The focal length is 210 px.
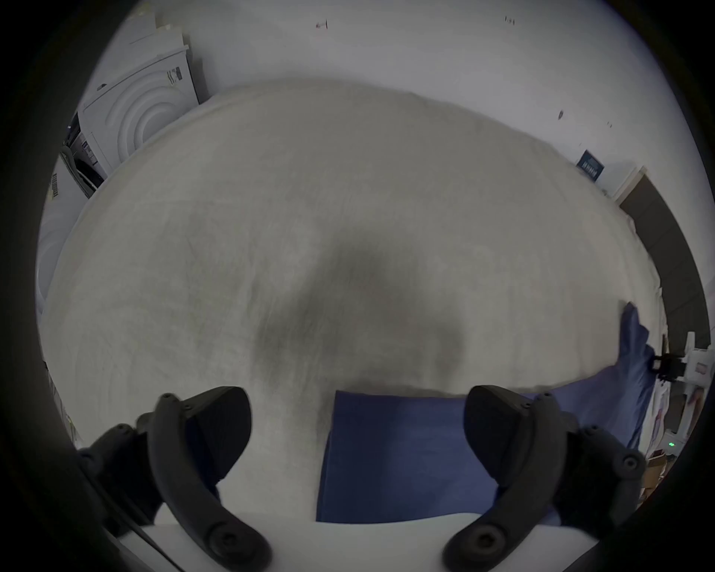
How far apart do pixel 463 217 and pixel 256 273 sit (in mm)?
224

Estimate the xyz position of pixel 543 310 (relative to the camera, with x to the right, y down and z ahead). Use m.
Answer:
(0.204, 0.026, 0.172)

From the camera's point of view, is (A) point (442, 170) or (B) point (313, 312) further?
(A) point (442, 170)

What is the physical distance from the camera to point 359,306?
163mm

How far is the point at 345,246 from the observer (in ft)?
0.609

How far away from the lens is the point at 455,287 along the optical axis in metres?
0.175

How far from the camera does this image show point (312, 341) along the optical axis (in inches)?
5.89

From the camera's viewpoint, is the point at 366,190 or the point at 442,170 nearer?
the point at 366,190

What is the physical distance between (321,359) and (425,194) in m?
0.208

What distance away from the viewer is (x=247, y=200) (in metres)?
0.206

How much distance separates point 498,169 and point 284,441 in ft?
1.535

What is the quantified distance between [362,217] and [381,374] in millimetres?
145

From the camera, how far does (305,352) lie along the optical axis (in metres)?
0.146

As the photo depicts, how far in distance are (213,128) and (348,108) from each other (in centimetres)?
30.6

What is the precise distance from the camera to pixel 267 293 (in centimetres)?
16.3

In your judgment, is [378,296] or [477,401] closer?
[477,401]

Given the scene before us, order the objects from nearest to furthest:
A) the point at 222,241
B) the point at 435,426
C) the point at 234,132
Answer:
the point at 435,426 < the point at 222,241 < the point at 234,132

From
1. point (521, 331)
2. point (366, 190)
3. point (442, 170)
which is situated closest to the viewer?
point (521, 331)

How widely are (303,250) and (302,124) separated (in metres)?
0.288

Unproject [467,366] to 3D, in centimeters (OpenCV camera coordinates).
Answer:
(8.8, 6.4, 14.7)

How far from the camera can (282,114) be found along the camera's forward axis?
324mm

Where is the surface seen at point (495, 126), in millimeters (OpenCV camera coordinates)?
(421, -492, 432)

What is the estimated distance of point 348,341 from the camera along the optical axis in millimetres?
151
